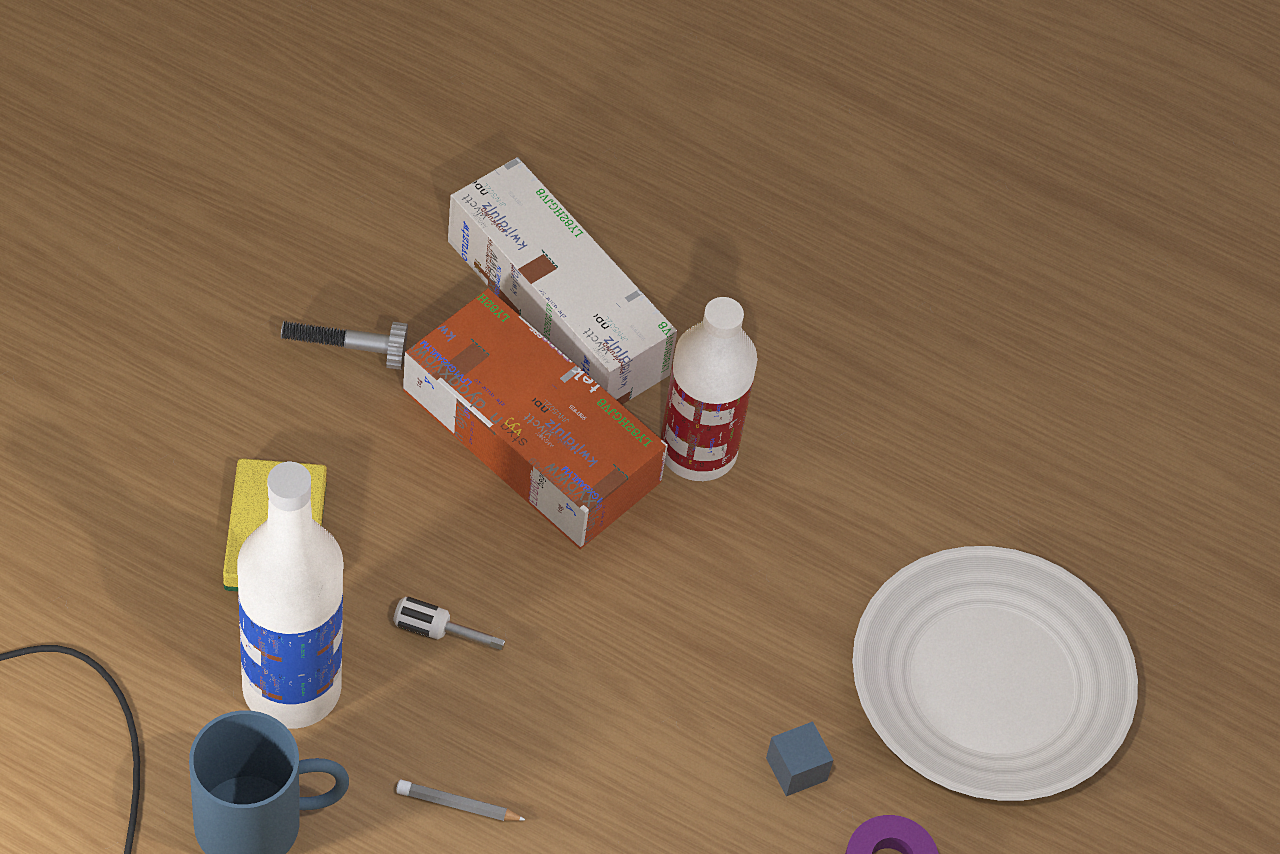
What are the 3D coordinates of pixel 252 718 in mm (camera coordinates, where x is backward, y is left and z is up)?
(-2338, 282, -212)

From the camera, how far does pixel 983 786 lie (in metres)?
2.452

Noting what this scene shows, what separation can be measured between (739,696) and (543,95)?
605 mm

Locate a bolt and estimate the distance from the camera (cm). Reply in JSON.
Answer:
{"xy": [354, 339], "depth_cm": 261.2}

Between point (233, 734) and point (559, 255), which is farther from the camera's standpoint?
point (559, 255)

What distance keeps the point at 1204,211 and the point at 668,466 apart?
1.805 feet

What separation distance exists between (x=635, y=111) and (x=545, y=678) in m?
0.566

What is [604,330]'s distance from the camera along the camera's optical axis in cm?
258.8

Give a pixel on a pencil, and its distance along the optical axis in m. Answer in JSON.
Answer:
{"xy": [456, 801], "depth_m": 2.415}

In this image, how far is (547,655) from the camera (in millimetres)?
2500

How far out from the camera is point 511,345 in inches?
101.68

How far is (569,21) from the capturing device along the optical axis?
2.844m

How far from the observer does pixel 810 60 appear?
2.844 m

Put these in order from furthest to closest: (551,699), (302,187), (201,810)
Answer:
1. (302,187)
2. (551,699)
3. (201,810)

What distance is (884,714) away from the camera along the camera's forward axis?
8.135ft

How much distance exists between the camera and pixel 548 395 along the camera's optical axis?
2560 millimetres

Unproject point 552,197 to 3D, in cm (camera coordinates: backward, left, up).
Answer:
(-265.5, 7.2, 19.0)

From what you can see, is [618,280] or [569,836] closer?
[569,836]

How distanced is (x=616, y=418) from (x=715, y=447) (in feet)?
0.270
